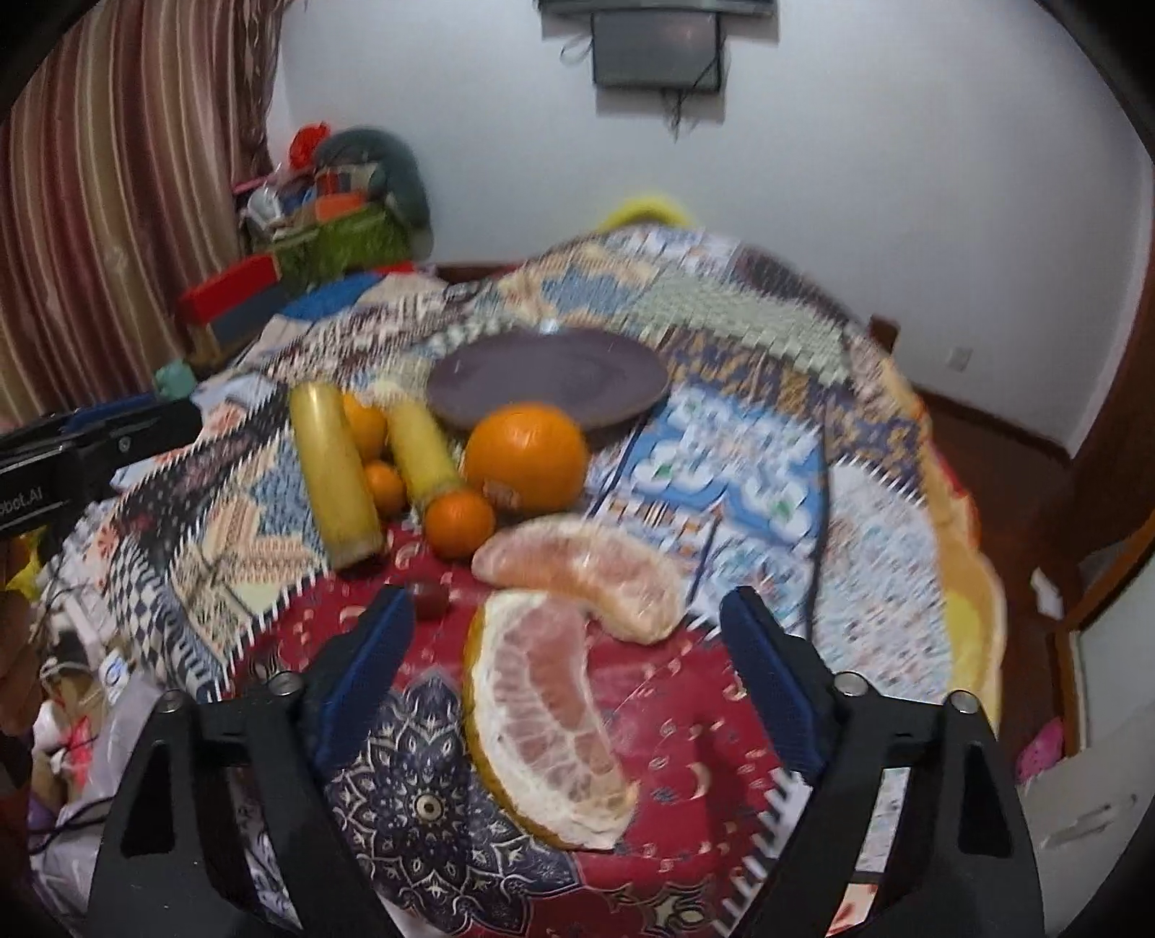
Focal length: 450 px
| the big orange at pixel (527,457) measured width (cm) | 6.6 |
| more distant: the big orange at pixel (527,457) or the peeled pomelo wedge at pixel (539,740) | big orange |
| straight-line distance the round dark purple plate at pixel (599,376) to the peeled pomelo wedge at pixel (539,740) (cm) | 28.7 |
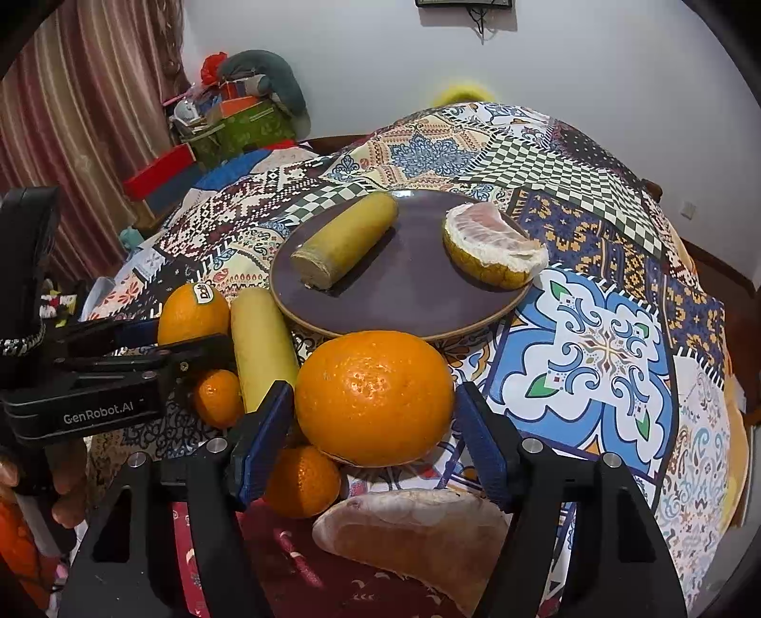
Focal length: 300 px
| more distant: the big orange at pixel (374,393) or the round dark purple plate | round dark purple plate |
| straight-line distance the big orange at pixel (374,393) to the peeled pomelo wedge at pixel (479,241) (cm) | 12.6 |
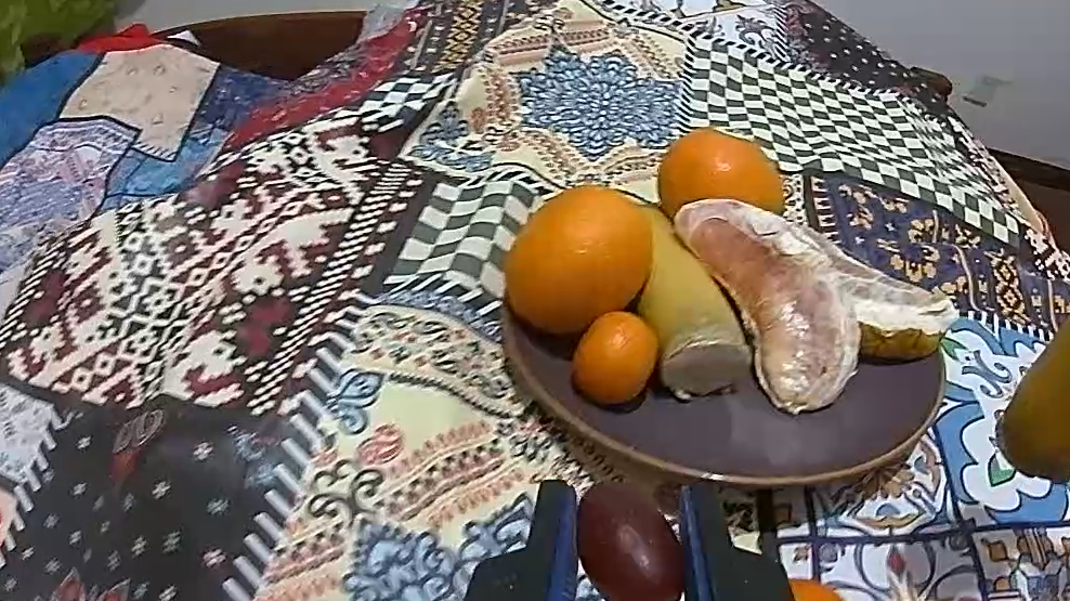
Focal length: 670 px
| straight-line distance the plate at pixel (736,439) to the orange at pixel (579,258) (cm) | 9.1 |
